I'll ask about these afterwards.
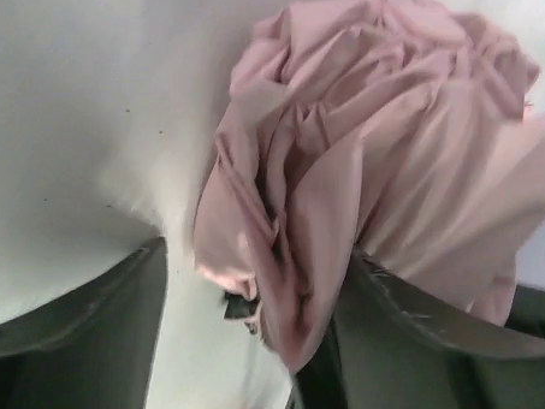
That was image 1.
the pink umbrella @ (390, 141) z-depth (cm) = 14
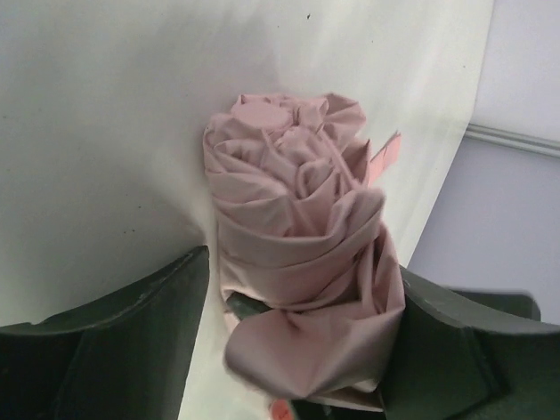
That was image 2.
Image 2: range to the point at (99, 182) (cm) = 10
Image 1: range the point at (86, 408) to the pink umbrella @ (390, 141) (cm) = 10
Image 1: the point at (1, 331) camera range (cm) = 8
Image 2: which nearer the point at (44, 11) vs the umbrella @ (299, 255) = point at (44, 11)
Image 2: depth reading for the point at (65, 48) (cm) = 8
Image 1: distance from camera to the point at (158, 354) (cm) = 18
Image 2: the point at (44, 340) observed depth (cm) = 5
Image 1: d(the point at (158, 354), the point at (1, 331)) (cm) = 11
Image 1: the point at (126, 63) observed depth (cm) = 11
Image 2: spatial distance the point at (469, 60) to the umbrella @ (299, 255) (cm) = 57
